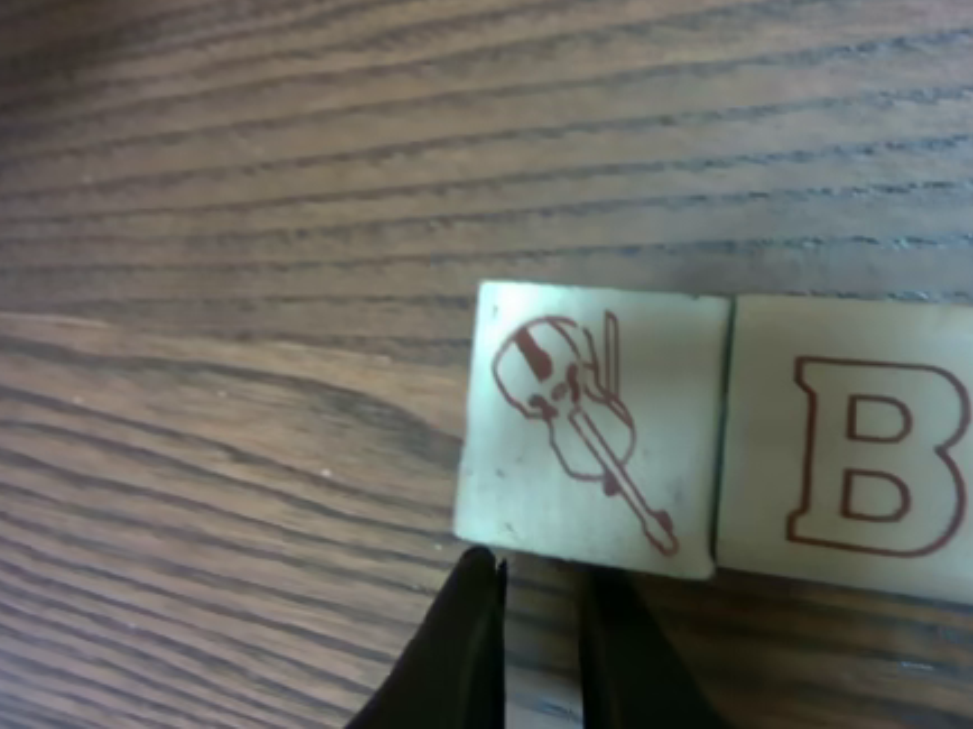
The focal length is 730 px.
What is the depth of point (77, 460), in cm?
13.8
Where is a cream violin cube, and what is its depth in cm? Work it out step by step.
Pixel: (597, 366)
Endpoints: (583, 561), (603, 290)
Apparent size = sqrt((603 - 583)^2 + (561 - 290)^2) = 272 px
Actual size ≈ 3.0 cm
Distance from the camera = focal length * actual size / apparent size = 730 * 3.0 / 272 = 8.1 cm
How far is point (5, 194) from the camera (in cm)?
15.0
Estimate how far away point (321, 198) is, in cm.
12.9
